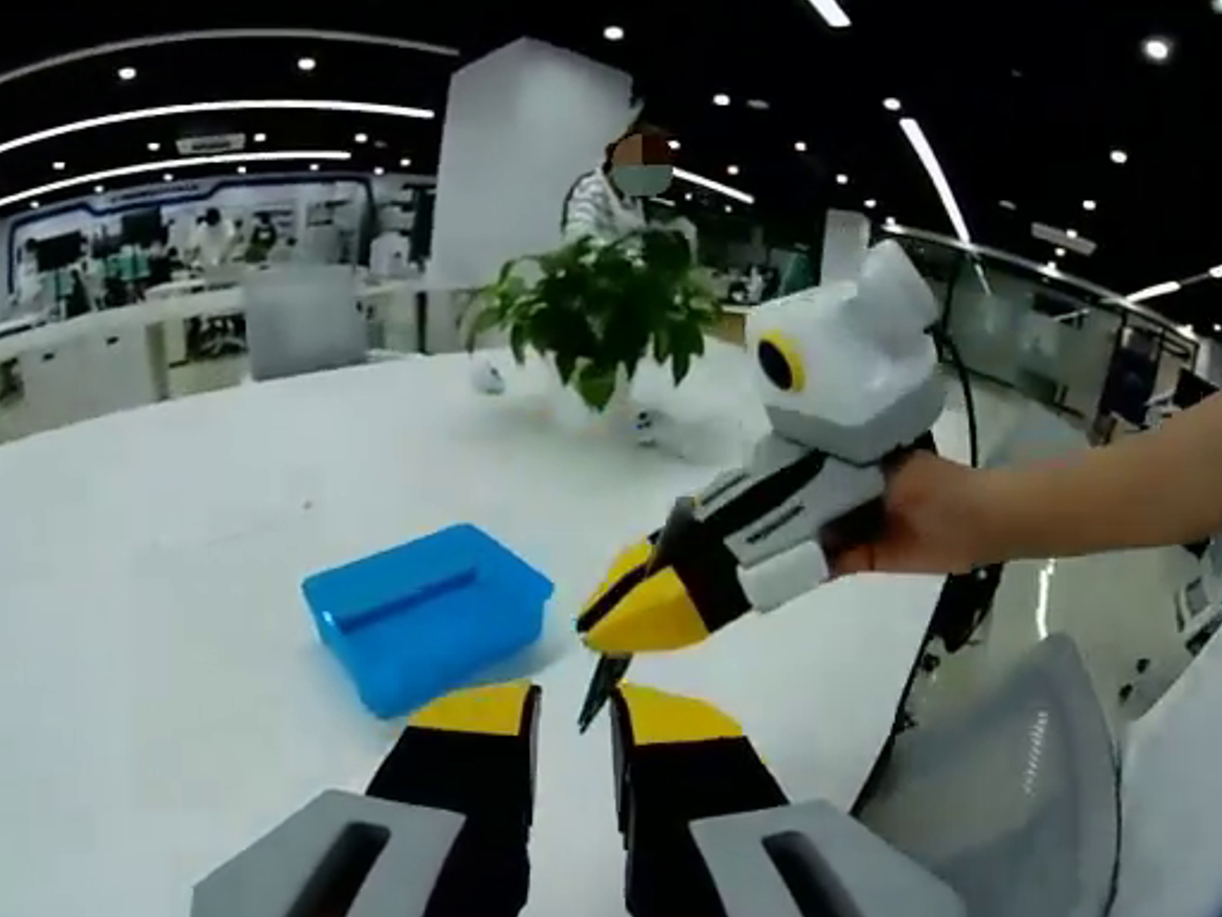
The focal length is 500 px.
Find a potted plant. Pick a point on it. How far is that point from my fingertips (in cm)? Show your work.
Where the fingertips would meet: at (592, 672), depth ≈ 11.6 cm
Potted plant: at (595, 306), depth ≈ 66.4 cm
Ahead = object depth - fingertip depth = 66.4 - 11.6 = 54.8 cm
Right of the fingertips ≈ 2.0 cm
Down from the fingertips ≈ -23.5 cm
Distance = sqrt(ahead^2 + right^2 + down^2) = sqrt(54.8^2 + 2.0^2 + (-23.5)^2) = 59.7 cm
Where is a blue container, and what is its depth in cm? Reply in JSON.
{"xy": [437, 607], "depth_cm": 40.4}
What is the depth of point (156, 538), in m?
0.408
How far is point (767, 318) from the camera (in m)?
0.186
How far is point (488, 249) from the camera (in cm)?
306.4
